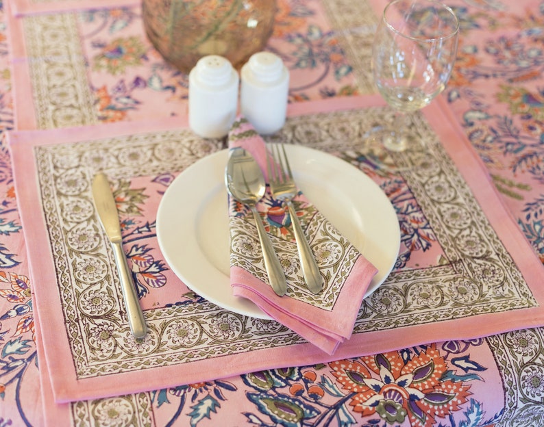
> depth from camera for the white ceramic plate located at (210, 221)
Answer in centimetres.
99 cm
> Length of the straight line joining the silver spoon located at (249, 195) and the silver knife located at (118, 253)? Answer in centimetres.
16 cm
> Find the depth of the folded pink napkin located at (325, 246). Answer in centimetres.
94 cm
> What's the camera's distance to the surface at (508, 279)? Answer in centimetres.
98 cm
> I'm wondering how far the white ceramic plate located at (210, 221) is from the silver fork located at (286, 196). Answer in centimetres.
9 cm
